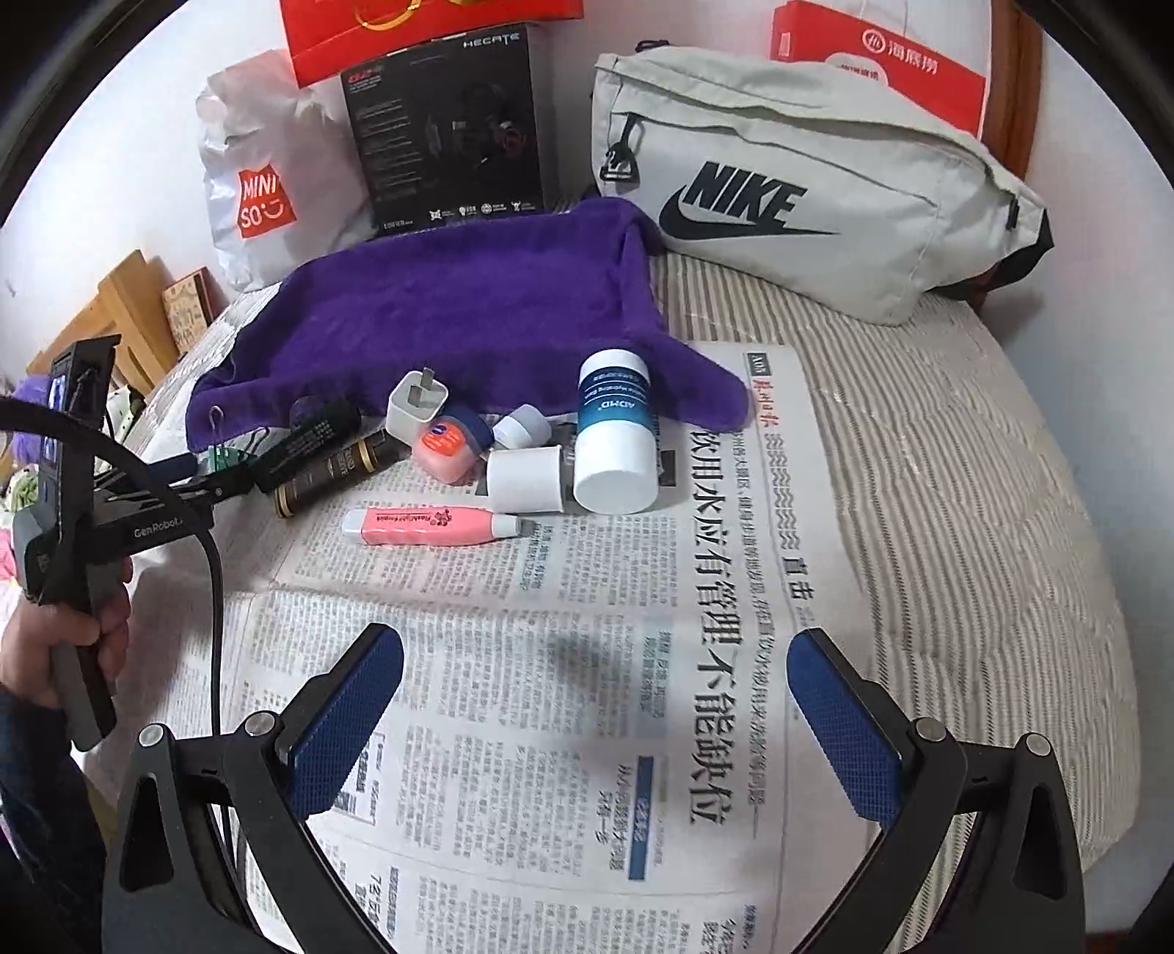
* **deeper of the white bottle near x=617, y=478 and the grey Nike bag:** the grey Nike bag
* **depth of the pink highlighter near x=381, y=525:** 7.6 inches
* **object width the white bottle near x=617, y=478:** 1.3 inches
